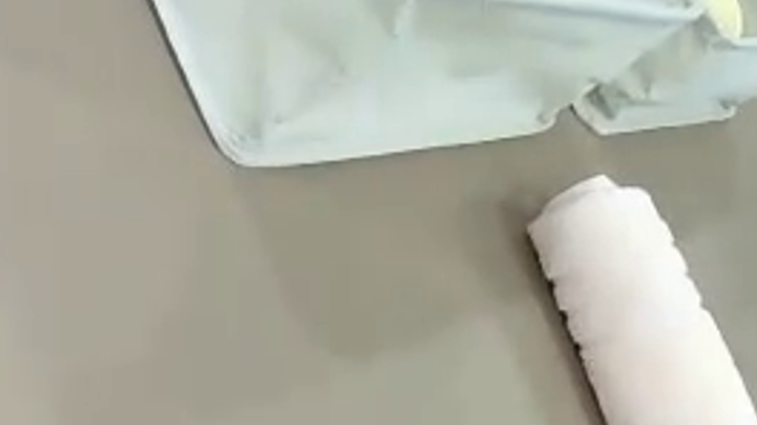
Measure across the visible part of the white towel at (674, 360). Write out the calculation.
Real size ≈ 7.2 cm
Opposite edges: (598, 395), (720, 339)
Apparent size = √((720 - 598)² + (395 - 339)²) = 134 px
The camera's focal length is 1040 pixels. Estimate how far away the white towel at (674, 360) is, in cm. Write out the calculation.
Depth = focal length · real size / apparent size = 1040 · 7.2 / 134 = 55.9 cm
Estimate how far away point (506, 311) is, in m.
0.54
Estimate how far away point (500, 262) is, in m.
0.56
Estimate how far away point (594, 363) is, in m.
0.55
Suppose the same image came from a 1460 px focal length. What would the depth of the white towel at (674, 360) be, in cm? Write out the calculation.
Depth = focal length · real size / apparent size = 1460 · 7.2 / 134 = 78.4 cm
